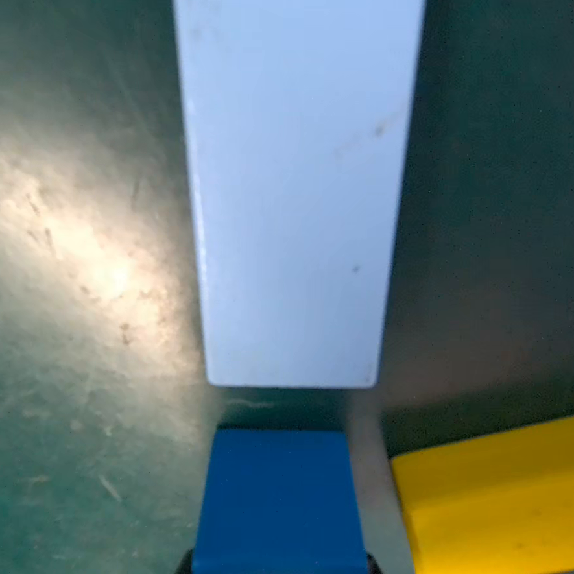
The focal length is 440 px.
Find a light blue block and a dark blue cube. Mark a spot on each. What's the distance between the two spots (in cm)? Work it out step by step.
Light blue block: at (298, 41), depth ~ 5.3 cm
Dark blue cube: at (281, 549), depth ~ 7.4 cm
Difference in the image plane ~ 6.6 cm
Depth difference = 7.4 - 5.3 = 2.1 cm
Total distance = sqrt(difference in the image plane**2 + depth difference**2) = sqrt(6.6**2 + 2.1**2) = 6.9 cm
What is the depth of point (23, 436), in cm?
9.8
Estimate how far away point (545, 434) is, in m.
0.089
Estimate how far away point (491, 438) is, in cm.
9.2
